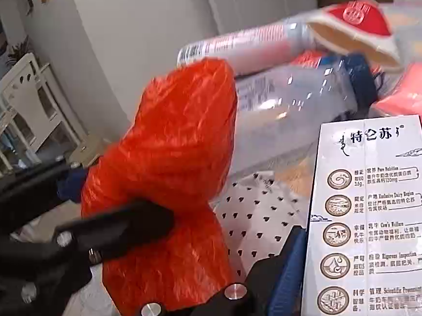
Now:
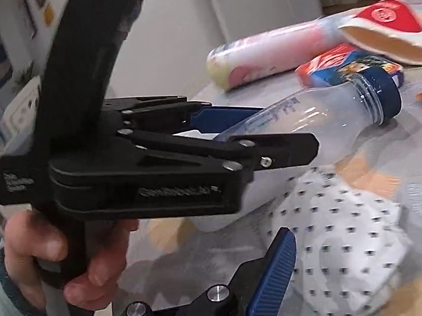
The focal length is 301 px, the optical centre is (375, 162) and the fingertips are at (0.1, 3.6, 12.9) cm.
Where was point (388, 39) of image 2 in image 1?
[353, 40]
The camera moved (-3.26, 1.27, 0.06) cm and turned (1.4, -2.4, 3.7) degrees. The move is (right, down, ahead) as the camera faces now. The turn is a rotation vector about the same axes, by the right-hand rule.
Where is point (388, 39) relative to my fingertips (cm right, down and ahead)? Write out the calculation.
In image 1: (353, 40)
Lens distortion: too large to triangulate
Estimated depth ≈ 25.8 cm
Right of the camera ≈ 1.2 cm
Down from the camera ≈ -11.3 cm
Offset = (right, down, depth) − fingertips = (1.2, -11.3, 25.8) − (0.1, 3.6, 12.9) = (1.1, -14.9, 12.9) cm
Between the fingers? no
